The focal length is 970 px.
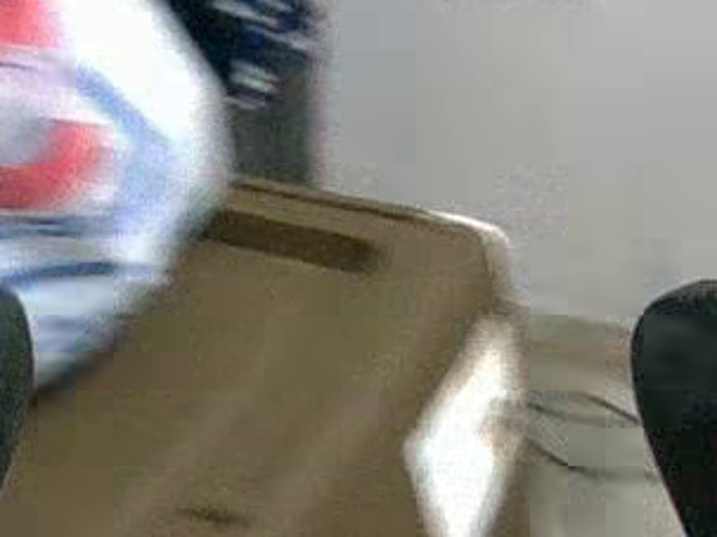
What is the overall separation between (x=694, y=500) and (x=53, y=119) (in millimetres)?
191

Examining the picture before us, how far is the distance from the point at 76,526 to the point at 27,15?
0.129 m

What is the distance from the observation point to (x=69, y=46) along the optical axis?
0.244 m

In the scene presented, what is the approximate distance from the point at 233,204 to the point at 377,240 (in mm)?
65

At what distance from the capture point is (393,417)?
27.9 centimetres

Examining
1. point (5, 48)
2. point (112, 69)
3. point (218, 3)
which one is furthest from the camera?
point (218, 3)

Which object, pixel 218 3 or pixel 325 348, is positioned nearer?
pixel 325 348

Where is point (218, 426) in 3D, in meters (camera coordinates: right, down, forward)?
(-0.041, 0.047, 0.282)

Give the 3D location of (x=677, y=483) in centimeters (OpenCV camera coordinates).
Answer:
(3.0, 2.1, 9.5)

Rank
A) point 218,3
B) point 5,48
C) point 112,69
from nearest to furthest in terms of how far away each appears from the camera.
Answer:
point 5,48
point 112,69
point 218,3

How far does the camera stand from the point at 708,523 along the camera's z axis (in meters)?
0.089

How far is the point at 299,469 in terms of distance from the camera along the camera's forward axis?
255 millimetres

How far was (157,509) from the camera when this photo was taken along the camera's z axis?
0.247m

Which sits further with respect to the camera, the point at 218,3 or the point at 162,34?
the point at 218,3

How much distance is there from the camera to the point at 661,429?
9.9cm

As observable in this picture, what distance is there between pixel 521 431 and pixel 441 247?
0.251 ft

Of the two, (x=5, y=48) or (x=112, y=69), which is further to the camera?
(x=112, y=69)

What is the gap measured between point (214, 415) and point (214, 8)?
737 millimetres

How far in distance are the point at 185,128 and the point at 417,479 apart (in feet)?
0.470

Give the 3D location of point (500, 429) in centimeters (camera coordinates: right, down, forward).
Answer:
(5.0, 5.7, 34.9)

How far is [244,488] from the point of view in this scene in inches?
9.90

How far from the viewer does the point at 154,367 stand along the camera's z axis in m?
0.316

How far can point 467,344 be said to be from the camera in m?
0.333
